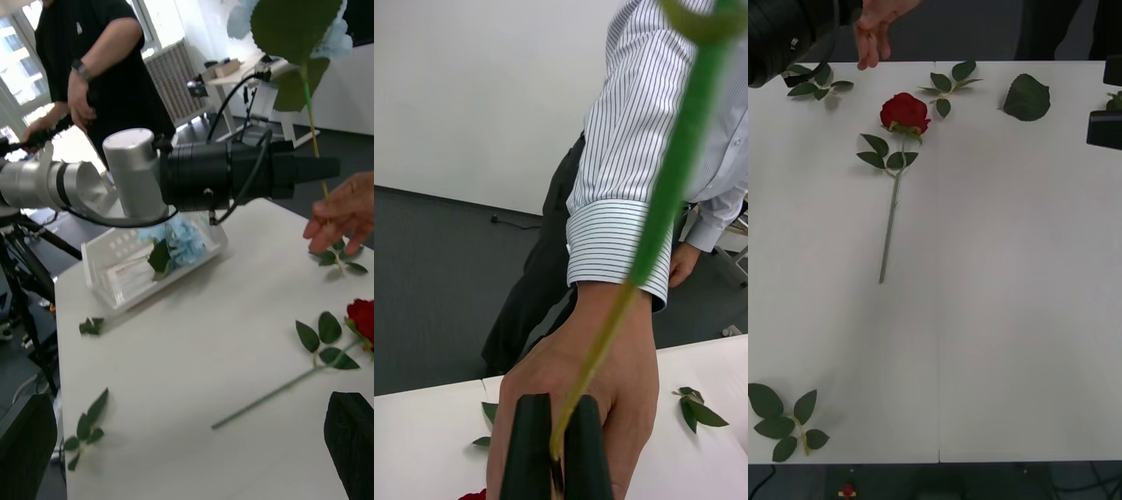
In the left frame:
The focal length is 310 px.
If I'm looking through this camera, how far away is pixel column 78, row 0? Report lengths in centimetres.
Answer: 112.0 cm.
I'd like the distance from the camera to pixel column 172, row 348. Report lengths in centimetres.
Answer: 65.4 cm.
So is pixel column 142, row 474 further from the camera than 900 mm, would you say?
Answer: No.
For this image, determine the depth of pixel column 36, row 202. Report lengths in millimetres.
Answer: 428 mm.
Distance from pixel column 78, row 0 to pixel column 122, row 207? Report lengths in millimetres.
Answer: 1150 mm.
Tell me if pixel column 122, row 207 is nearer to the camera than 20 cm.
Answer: No.
